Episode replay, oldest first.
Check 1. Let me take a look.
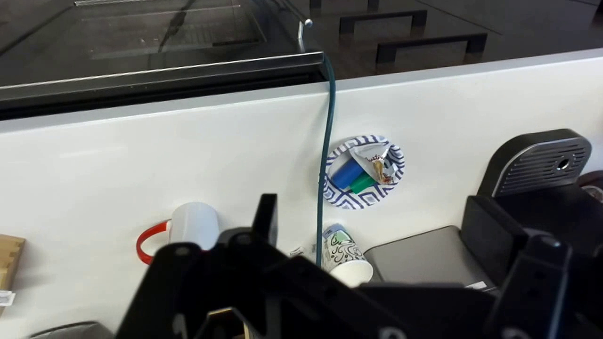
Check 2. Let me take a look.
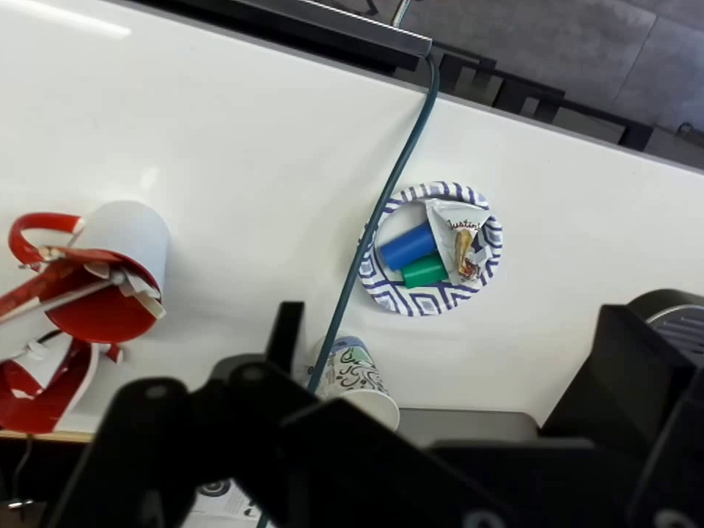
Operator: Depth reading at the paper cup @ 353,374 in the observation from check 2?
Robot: Approx. 53.8 centimetres
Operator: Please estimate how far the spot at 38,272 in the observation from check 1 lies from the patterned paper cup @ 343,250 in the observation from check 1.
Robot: Approx. 51.9 centimetres
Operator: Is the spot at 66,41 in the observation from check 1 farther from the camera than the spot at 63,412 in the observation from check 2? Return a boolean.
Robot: True
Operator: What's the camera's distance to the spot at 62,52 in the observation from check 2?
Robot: Approx. 43.1 centimetres
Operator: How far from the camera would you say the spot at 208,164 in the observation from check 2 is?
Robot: Approx. 49.5 centimetres
